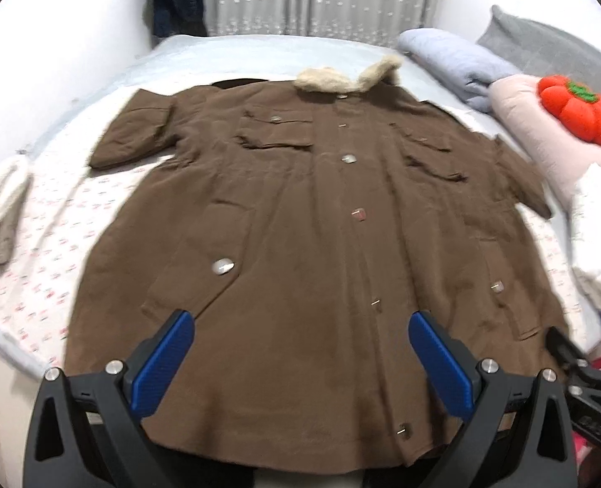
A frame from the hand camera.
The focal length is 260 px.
**Question:** Pick the farther one: point (175,72) or point (167,57). Reply in plain English.
**Answer:** That would be point (167,57).

**Question:** Judging from the image, how far is point (120,163) from point (167,57) in mm? Reply in plain English.
**Answer:** About 929 mm, straight-line.

**Question:** Is it point (120,163) or point (343,58) that's closer to the camera? Reply in plain English.
**Answer:** Should be point (120,163).

**Question:** Distance of point (276,380) from the lens in mm? Reply in plain English.
**Answer:** The depth is 164 mm.

